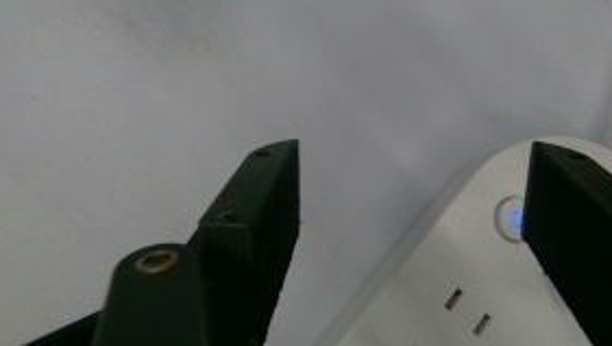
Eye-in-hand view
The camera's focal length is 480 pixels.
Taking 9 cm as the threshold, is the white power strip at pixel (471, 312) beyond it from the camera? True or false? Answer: True
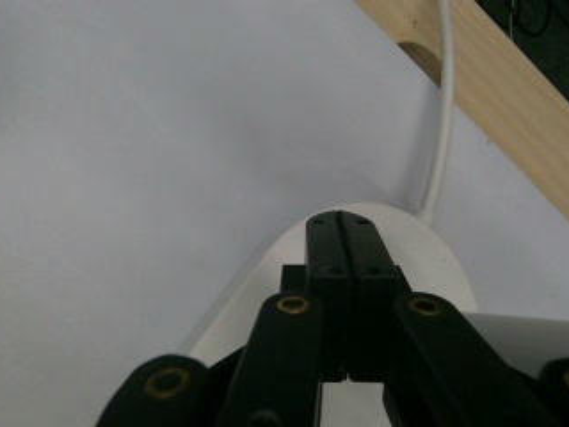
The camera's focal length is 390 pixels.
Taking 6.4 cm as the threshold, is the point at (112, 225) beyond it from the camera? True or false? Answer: True
